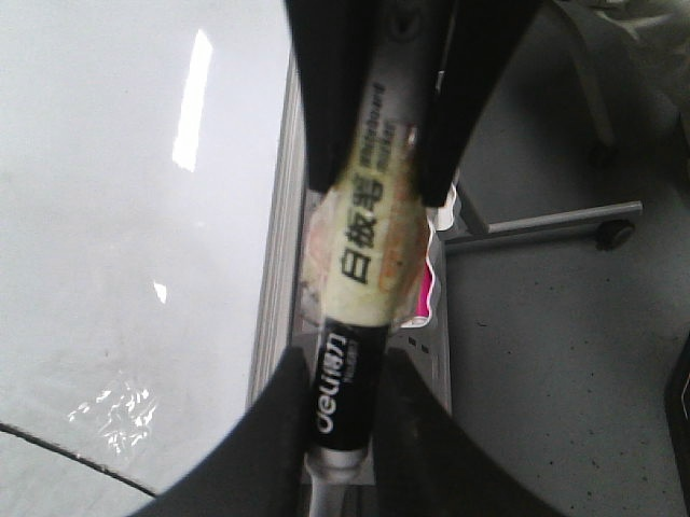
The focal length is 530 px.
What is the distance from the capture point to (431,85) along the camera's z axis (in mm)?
93

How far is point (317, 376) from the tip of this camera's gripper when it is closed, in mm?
17

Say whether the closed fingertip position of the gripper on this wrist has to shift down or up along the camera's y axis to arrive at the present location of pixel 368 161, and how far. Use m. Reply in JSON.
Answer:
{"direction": "up", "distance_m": 0.047}

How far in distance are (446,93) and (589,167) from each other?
1177mm

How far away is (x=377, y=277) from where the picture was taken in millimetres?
102

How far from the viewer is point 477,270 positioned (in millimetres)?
1177

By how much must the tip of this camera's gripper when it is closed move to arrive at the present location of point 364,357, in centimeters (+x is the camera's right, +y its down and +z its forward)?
(0.4, -1.0, -1.3)

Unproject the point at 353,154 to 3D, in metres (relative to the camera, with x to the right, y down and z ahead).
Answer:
(0.001, -0.016, 0.100)

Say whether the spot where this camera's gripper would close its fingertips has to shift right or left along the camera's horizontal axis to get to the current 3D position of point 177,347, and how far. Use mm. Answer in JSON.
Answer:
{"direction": "left", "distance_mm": 84}

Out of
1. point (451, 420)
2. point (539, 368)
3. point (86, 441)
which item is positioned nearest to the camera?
point (451, 420)

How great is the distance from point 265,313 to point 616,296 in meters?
0.92

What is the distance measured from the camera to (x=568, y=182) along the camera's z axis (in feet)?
3.79

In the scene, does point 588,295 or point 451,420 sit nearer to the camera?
point 451,420

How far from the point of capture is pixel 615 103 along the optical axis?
1188mm

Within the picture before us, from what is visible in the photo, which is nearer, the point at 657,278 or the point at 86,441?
the point at 86,441

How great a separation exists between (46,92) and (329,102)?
0.25 meters

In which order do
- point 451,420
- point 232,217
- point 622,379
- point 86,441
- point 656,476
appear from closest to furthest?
point 451,420
point 86,441
point 232,217
point 656,476
point 622,379

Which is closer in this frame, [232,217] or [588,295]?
[232,217]

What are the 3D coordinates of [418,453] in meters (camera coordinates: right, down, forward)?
(0.010, 0.030, 0.075)

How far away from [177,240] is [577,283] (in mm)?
960

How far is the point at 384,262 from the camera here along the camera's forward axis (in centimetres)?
10.2

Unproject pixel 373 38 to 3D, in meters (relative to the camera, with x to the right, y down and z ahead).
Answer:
(0.005, -0.035, 0.093)

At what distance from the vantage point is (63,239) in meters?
0.26

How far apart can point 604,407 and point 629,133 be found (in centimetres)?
57.7

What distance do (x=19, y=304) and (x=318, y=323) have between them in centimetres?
19.7

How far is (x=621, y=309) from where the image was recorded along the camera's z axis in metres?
1.01

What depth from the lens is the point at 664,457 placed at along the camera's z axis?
0.88 metres
